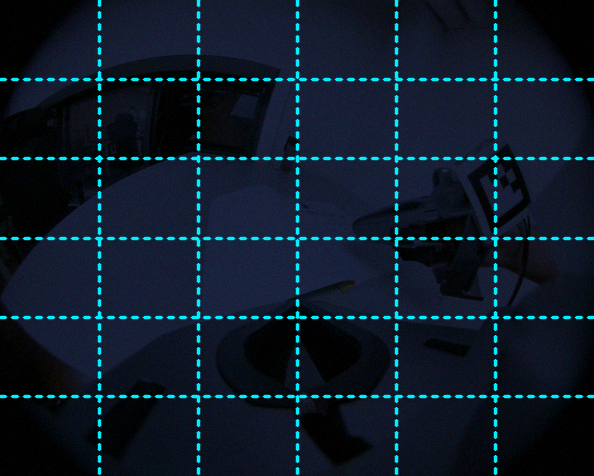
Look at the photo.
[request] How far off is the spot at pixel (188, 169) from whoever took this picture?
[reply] 38.4 centimeters.
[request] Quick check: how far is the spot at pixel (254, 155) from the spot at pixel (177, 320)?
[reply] About 97.1 centimeters apart.
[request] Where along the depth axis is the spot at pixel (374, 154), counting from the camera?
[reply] It's roughly 70.1 centimeters from the lens.
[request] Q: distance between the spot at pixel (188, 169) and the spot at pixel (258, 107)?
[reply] I get 84.8 centimeters.
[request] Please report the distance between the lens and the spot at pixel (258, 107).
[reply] Estimated at 80.9 centimeters.
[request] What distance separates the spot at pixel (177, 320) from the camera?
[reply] Roughly 8.7 centimeters from the viewpoint.
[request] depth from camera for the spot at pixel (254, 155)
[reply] 83.0 centimeters, roughly.
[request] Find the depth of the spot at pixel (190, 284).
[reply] Maybe 11.8 centimeters.
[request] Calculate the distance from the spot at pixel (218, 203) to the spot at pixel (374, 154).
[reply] Around 86.2 centimeters.
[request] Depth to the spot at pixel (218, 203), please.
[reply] 25.1 centimeters.
